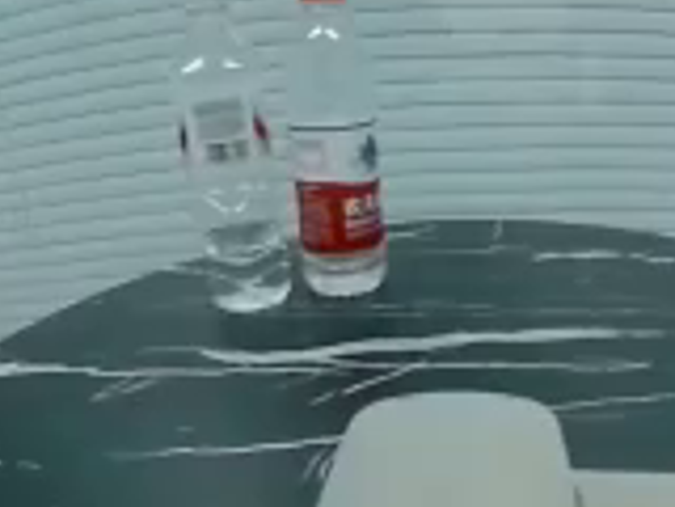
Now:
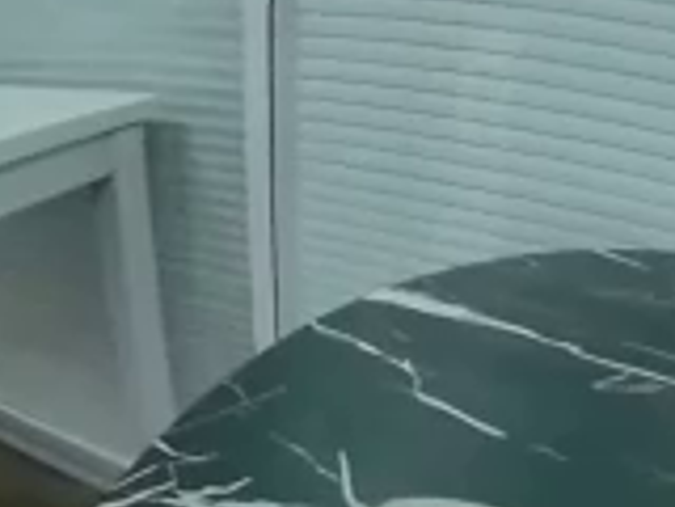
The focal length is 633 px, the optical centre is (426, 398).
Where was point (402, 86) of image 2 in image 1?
[5, 170]
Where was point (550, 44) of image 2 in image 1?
[106, 96]
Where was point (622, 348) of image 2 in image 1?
[139, 355]
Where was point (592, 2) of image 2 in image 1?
[128, 49]
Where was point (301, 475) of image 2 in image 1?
out of view
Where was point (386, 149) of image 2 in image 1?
[11, 229]
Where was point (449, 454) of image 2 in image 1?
out of view
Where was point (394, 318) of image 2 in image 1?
out of view
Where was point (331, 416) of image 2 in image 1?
out of view
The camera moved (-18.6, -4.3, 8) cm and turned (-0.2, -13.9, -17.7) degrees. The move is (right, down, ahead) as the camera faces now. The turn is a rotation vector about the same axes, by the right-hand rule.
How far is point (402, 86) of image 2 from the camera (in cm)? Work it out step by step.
In image 1: (5, 170)
Lens distortion: too large to triangulate
Depth by eye ≈ 60.8 cm
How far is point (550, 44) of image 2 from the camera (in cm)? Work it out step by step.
In image 1: (106, 96)
Lens distortion: too large to triangulate
Depth by eye ≈ 53.7 cm
